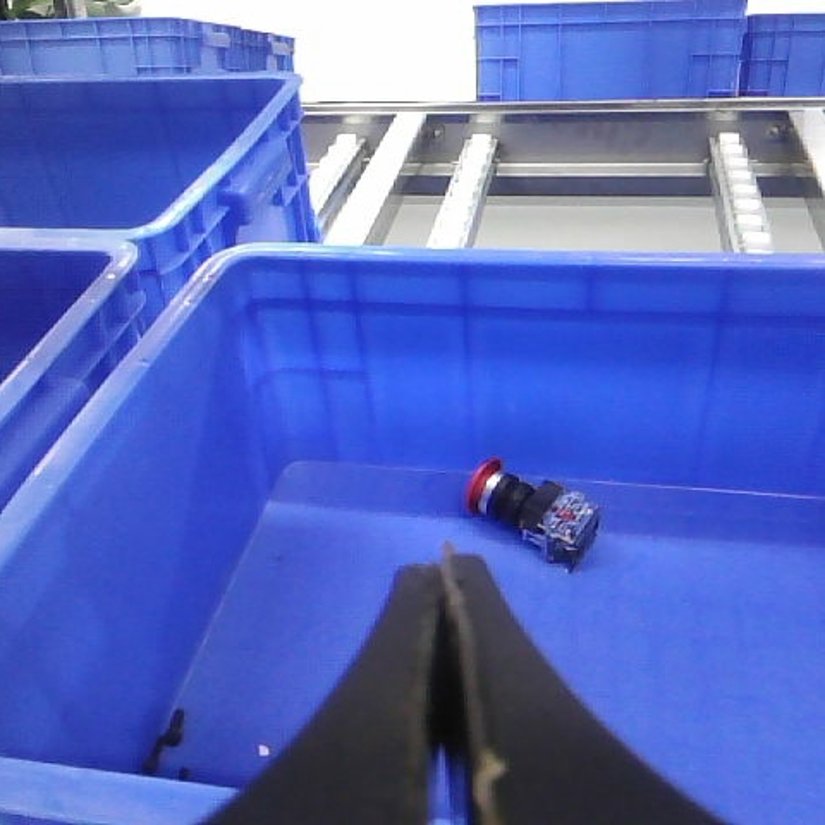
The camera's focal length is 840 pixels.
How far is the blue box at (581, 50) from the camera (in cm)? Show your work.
Actual size ≈ 41.1 cm
Opposite edges: (479, 52), (742, 47)
Apparent size = sqrt((742 - 479)^2 + (52 - 47)^2) = 263 px
Depth = focal length * actual size / apparent size = 840 * 41.1 / 263 = 131.3 cm
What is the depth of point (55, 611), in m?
0.34
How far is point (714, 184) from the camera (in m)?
0.99
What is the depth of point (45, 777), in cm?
24.1
